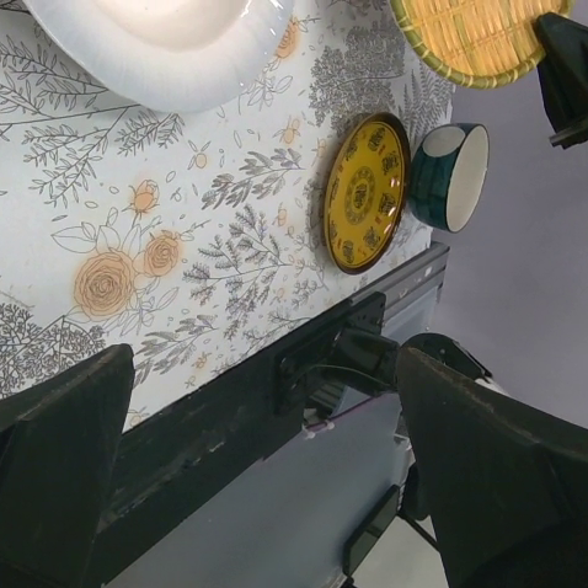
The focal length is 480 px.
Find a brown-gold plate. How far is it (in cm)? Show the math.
Pixel: (364, 191)
Edges: (353, 273), (377, 113)
Apparent size = √((377 − 353)² + (273 − 113)²) = 162 px
Physical size ≈ 14.7 cm
Depth = focal length × physical size ÷ apparent size = 480 × 14.7 ÷ 162 = 43.6 cm
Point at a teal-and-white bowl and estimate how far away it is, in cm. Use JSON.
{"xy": [453, 174], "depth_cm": 47.4}
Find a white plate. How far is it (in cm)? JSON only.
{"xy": [161, 43], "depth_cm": 23.0}
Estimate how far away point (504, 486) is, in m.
0.082
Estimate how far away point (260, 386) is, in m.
0.437
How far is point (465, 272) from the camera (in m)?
0.694
